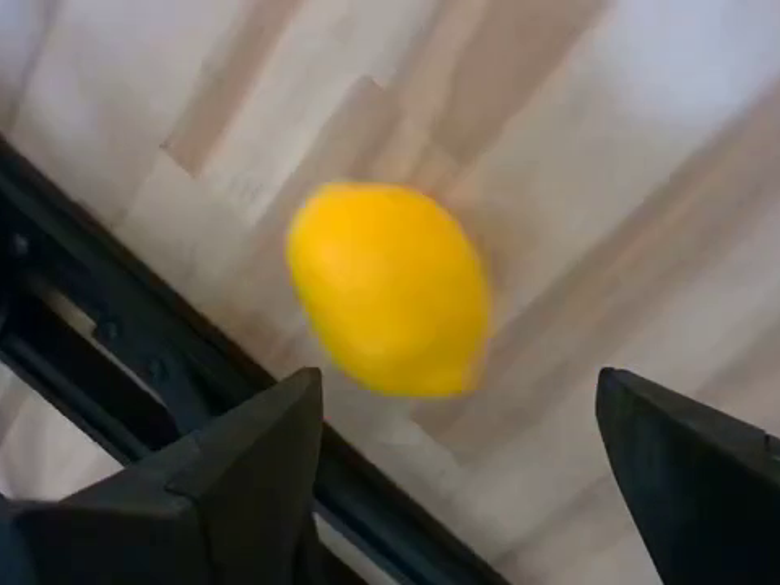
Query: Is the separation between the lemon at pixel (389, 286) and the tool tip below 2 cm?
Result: No
